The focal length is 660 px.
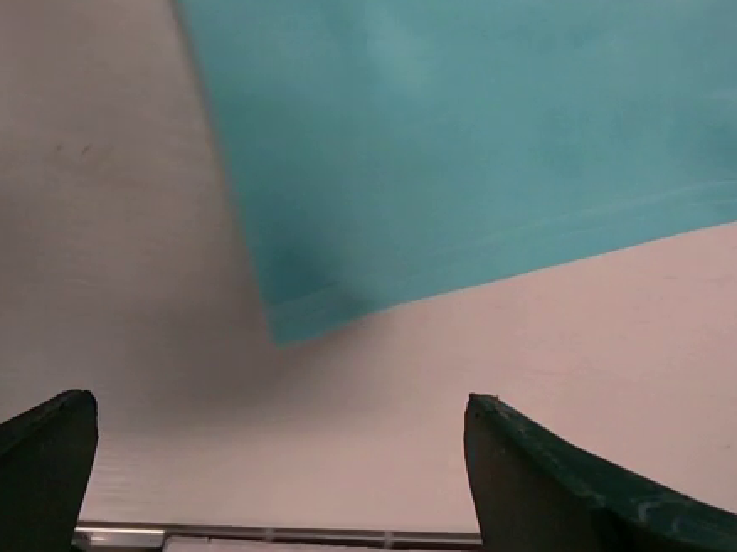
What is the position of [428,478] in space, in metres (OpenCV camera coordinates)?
(0.022, 0.075, 0.244)

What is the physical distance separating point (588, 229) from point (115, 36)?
129 mm

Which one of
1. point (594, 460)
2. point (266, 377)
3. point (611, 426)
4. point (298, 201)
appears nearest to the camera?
point (594, 460)

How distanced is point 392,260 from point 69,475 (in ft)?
0.310

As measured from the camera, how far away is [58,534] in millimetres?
118

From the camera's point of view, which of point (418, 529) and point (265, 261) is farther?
point (418, 529)

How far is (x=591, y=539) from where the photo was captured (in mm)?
83

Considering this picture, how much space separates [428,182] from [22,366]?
4.48 inches

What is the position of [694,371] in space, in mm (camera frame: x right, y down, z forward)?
(116, 34, 245)

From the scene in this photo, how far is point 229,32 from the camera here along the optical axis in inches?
5.13

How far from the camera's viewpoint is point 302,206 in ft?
0.519

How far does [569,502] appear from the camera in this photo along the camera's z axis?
0.089 meters

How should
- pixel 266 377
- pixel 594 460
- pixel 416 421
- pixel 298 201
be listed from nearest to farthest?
pixel 594 460, pixel 298 201, pixel 266 377, pixel 416 421

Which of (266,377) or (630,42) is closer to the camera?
(630,42)

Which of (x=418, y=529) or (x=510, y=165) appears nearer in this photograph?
(x=510, y=165)

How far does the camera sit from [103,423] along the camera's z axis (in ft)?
0.599

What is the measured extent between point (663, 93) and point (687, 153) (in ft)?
0.071

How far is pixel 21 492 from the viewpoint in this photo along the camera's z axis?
102 mm

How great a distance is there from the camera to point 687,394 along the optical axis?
254 millimetres

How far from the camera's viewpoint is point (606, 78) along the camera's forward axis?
161 mm

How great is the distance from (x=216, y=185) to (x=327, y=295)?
0.146ft

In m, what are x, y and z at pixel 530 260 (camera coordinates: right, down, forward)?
(0.044, -0.004, 0.189)
